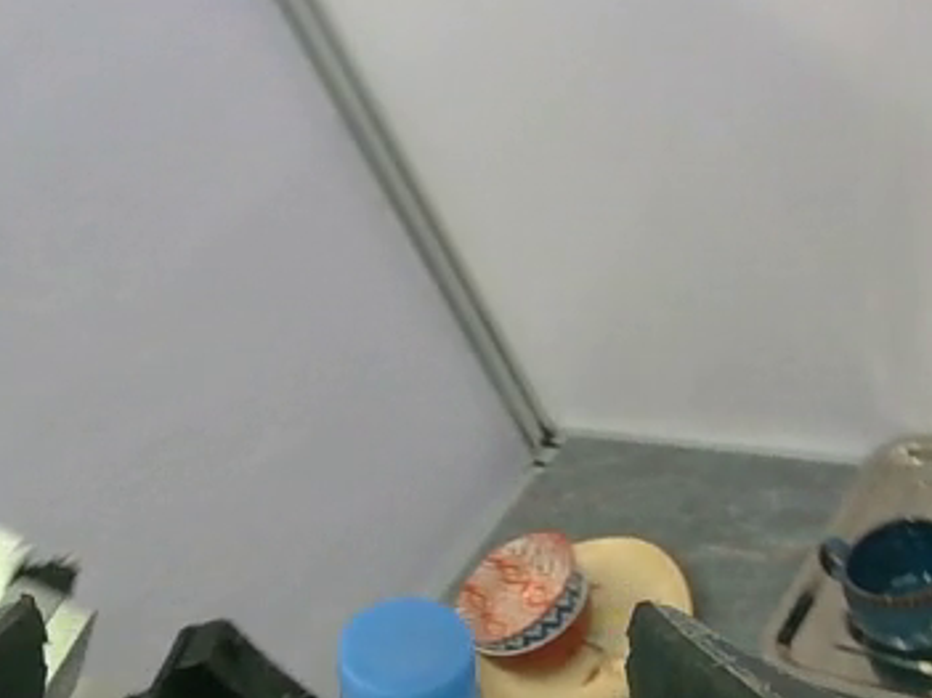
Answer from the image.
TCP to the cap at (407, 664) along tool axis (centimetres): 4.0
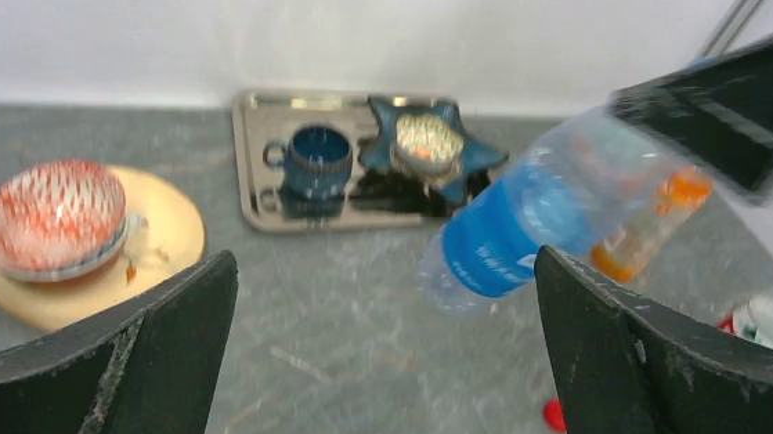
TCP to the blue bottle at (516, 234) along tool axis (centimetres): 8.7
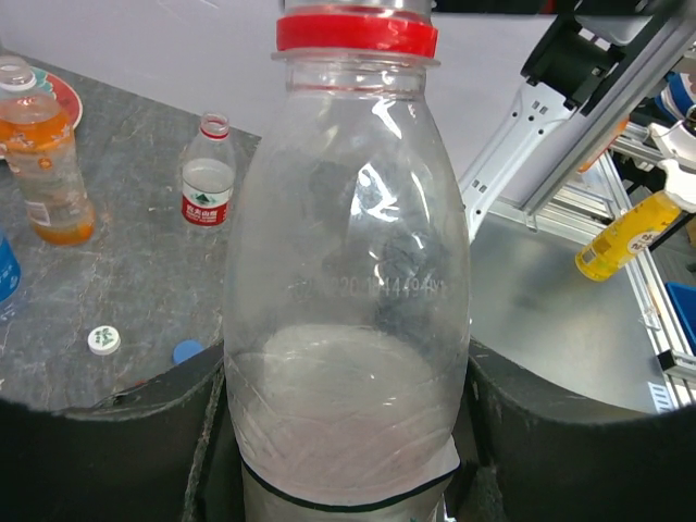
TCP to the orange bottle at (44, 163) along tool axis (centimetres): 25.6
